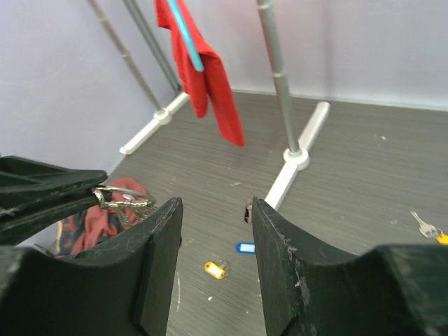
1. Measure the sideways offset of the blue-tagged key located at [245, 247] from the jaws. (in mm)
54 mm right
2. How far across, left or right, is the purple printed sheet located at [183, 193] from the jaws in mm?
not visible
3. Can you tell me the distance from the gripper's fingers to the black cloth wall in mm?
no black cloth wall in view
